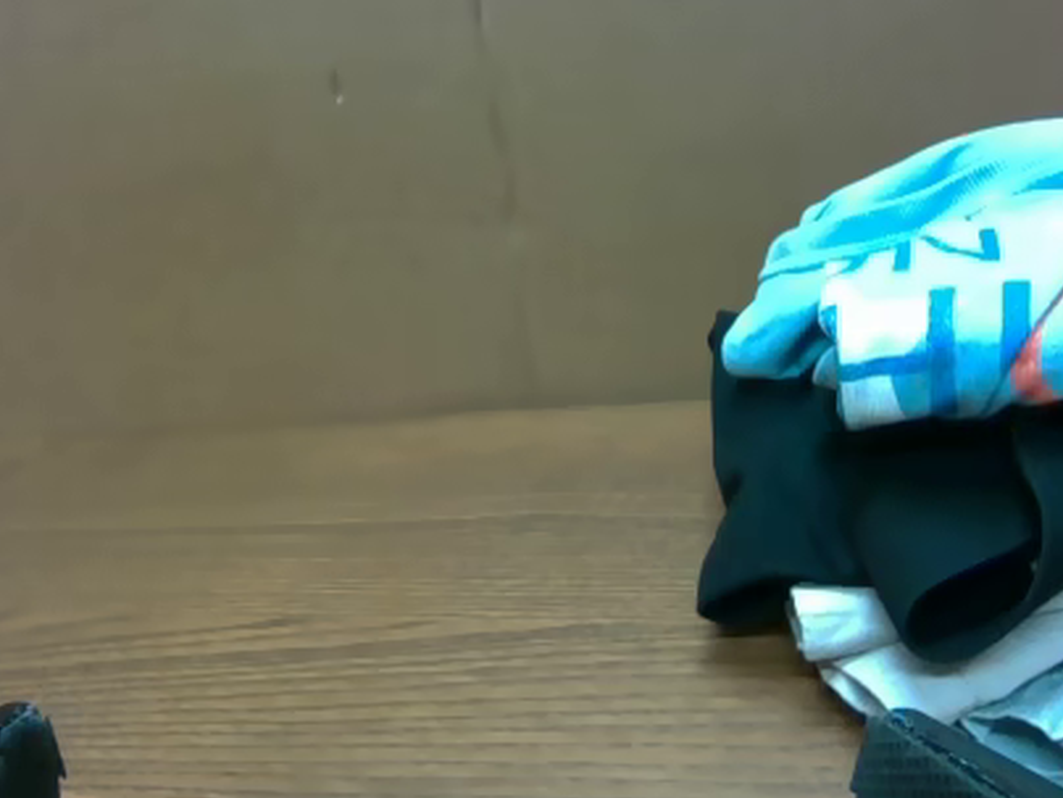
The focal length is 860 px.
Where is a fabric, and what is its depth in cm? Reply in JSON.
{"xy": [969, 512], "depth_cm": 27.8}
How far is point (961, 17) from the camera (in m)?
0.482
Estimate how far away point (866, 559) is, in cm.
30.7
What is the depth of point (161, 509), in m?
0.589
